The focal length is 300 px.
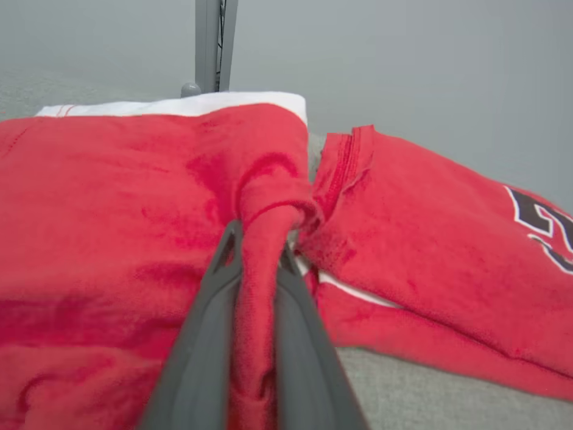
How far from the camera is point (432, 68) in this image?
0.48m

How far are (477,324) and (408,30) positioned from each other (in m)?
0.45

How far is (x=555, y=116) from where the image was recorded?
0.51 meters

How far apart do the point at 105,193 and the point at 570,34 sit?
61.1 cm

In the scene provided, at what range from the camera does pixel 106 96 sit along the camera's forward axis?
24.5cm

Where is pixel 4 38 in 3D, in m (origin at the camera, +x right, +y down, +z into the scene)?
(-0.538, -0.340, 0.497)

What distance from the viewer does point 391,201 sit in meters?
0.18

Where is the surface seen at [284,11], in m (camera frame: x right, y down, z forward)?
(-0.003, -0.305, 0.441)

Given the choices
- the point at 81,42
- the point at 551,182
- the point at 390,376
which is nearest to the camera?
the point at 390,376

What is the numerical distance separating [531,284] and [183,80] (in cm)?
55.9

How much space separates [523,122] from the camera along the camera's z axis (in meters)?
0.52

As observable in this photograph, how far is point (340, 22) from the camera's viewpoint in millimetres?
444

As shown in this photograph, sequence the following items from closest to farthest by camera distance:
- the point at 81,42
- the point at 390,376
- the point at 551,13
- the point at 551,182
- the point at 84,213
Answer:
the point at 84,213, the point at 390,376, the point at 551,13, the point at 81,42, the point at 551,182

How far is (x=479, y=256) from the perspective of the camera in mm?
168

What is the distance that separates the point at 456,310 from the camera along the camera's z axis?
149 millimetres

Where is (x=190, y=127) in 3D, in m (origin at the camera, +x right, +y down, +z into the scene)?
(-0.049, -0.045, 0.148)

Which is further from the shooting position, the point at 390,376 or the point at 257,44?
the point at 257,44

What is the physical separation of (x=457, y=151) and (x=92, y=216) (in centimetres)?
61.4

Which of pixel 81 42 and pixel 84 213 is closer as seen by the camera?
pixel 84 213

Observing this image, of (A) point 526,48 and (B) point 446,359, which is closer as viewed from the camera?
(B) point 446,359

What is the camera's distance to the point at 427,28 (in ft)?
1.44

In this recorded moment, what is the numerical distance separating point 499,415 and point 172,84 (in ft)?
1.98

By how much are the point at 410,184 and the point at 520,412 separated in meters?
0.13
